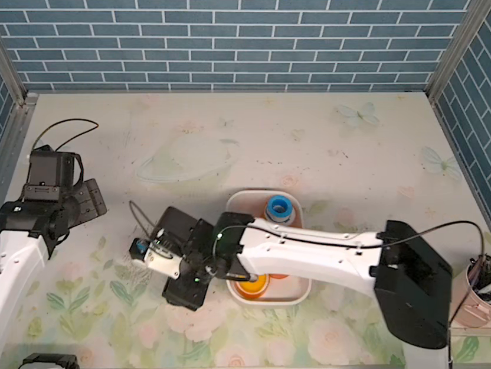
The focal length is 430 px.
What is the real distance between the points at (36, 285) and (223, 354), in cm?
40.0
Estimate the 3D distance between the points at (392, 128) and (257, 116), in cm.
36.3
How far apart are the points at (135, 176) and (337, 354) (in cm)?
57.5
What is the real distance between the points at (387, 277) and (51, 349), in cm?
64.9
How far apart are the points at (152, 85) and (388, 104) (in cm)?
67.6
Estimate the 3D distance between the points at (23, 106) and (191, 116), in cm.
48.3
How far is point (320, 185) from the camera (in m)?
1.055
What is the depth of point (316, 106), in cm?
122.1
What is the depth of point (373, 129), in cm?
116.3
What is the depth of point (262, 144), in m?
1.129
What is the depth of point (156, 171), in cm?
107.5
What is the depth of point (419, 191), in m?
1.047
